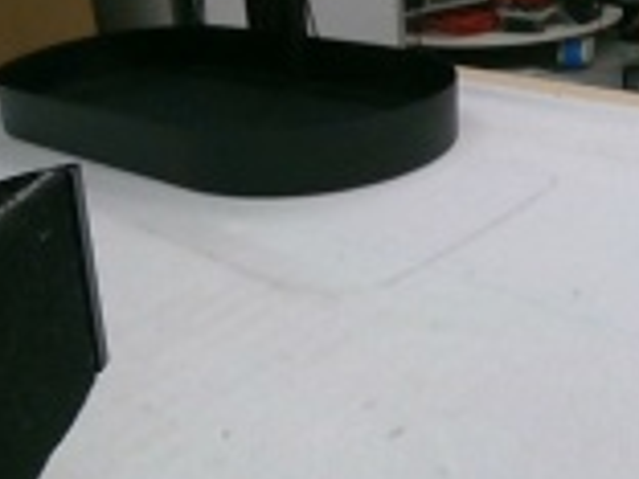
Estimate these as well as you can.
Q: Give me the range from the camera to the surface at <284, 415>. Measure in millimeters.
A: 244
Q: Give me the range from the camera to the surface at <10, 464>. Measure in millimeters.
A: 80
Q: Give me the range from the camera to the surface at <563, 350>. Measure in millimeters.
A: 254
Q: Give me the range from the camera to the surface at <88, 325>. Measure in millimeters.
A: 97
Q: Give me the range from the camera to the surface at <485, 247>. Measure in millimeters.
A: 320
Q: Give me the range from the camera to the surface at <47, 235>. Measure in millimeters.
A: 88
